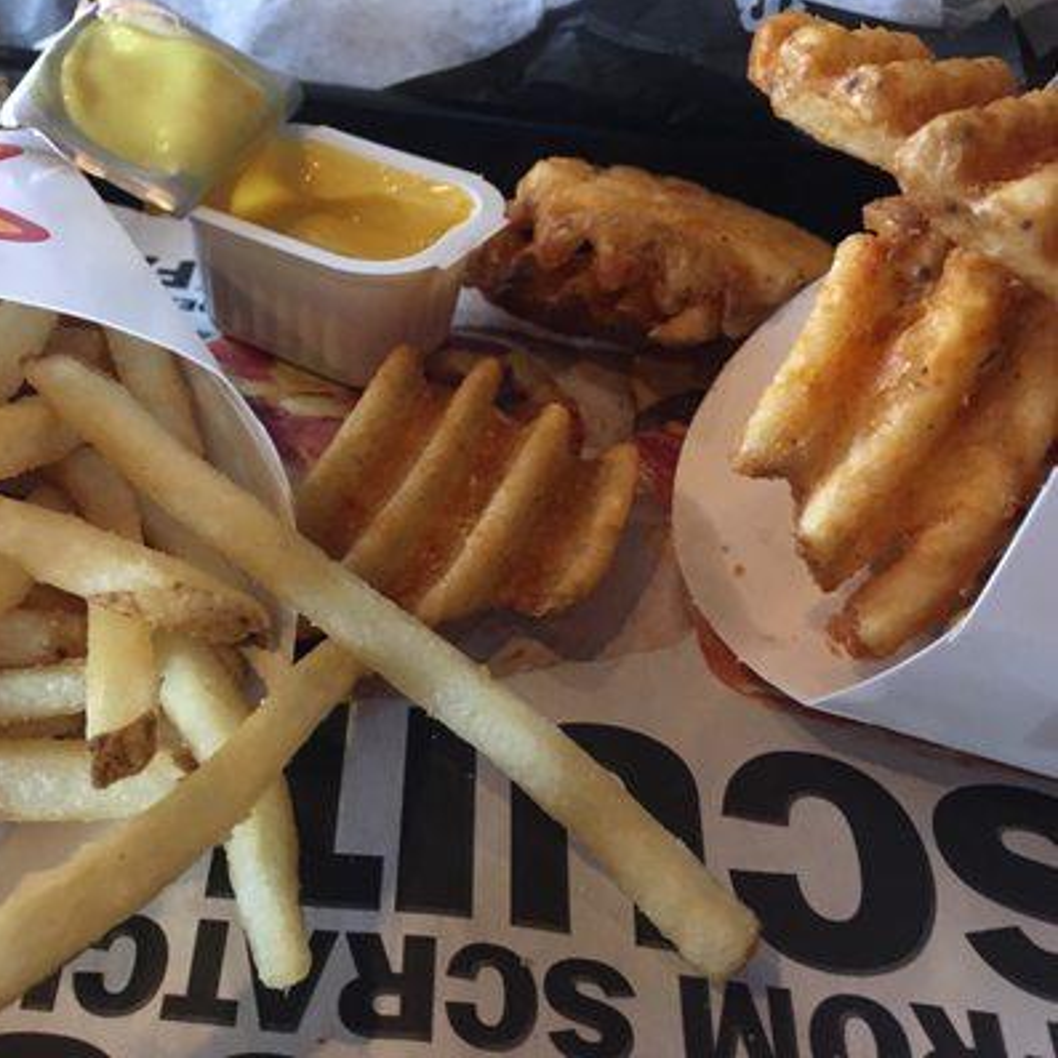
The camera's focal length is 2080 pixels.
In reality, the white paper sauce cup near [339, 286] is 5.5 cm wide.
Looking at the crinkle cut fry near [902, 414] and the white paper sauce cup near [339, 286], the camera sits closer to the crinkle cut fry.
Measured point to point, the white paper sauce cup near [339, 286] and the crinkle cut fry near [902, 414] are 11.9 cm apart.
